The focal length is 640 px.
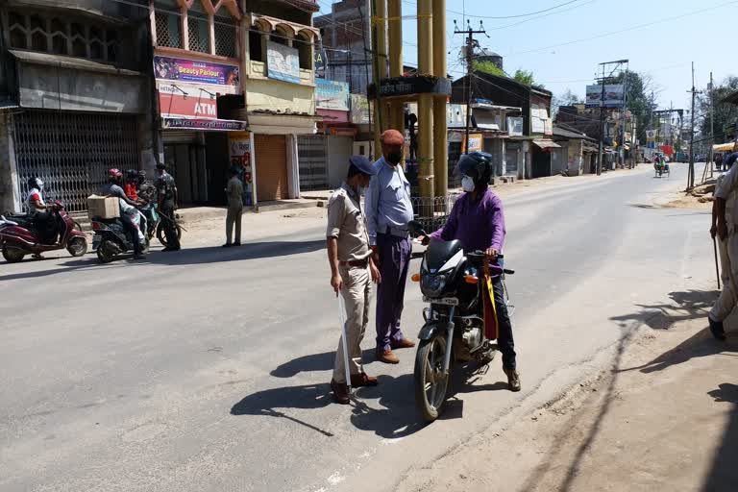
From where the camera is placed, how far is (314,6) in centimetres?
2458

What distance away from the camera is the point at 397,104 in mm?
14062

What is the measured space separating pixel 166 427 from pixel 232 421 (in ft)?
1.36

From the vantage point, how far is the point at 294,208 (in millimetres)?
23656

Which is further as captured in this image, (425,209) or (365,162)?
(425,209)

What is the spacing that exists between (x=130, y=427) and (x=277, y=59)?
67.1ft

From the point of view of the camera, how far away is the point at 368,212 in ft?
18.1

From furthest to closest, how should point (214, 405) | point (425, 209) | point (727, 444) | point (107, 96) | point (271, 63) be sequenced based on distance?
1. point (271, 63)
2. point (107, 96)
3. point (425, 209)
4. point (214, 405)
5. point (727, 444)

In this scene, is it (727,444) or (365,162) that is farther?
(365,162)

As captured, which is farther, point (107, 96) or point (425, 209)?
point (107, 96)

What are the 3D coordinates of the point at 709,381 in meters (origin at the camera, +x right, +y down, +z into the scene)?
(2.52, 1.01, 4.74)

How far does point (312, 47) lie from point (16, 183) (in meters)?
13.2

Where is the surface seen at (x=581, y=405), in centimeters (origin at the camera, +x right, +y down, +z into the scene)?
(153, 114, 461)

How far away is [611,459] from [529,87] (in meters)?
53.9

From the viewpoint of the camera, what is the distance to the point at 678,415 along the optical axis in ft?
13.7

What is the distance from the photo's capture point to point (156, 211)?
512 inches

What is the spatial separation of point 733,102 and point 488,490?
793 inches

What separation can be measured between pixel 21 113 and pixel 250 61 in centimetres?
807

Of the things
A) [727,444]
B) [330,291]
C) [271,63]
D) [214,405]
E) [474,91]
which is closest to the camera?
[727,444]

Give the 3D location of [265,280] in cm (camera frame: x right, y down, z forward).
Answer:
(-149, 49, 922)

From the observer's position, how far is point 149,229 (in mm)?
12891

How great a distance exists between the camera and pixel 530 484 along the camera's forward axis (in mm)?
3447

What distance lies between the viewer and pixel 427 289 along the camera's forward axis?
4277 mm
